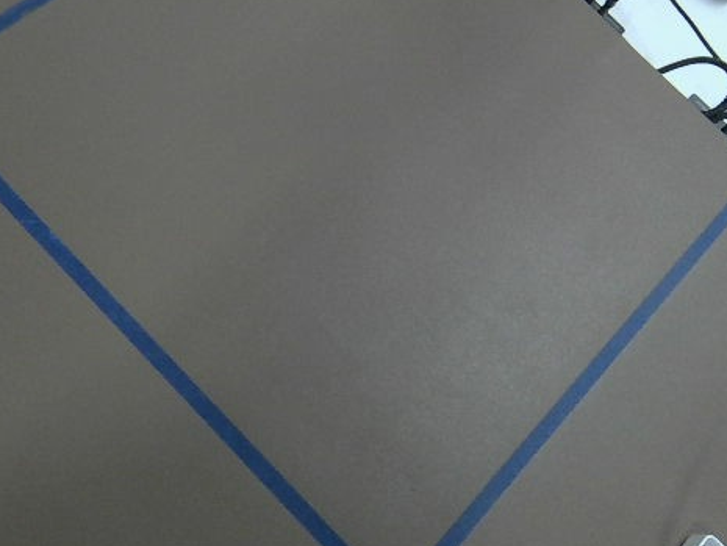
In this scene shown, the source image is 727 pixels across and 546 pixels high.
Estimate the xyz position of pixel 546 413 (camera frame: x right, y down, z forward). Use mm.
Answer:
(107, 83, 432)

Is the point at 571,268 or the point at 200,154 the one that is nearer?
the point at 200,154

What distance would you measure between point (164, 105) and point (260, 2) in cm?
10.0

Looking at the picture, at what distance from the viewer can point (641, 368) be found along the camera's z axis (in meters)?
0.459

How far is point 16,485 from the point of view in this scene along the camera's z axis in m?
0.343

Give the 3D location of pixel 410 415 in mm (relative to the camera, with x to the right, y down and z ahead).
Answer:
(26, 80, 409)

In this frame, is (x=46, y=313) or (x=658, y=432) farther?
(x=658, y=432)

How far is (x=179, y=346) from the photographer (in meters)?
0.386

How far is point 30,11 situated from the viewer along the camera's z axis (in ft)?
1.395

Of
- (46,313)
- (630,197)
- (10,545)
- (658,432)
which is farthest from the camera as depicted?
(630,197)

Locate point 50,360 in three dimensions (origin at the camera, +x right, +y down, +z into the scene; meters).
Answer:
(-0.163, 0.046, 0.366)

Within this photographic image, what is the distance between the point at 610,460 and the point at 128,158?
33.2 cm

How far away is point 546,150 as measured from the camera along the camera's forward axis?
19.38 inches

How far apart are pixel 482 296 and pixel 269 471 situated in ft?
0.544

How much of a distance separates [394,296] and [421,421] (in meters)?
0.074

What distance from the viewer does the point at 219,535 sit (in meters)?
0.361

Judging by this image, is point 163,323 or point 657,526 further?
point 657,526

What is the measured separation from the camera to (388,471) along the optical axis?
1.297ft

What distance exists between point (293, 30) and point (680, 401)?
33.8 cm

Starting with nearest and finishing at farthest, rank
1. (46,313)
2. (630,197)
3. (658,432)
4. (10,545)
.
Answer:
(10,545)
(46,313)
(658,432)
(630,197)

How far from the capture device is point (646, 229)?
1.619 ft

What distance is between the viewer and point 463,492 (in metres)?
0.403

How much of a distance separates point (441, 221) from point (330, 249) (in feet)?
0.246
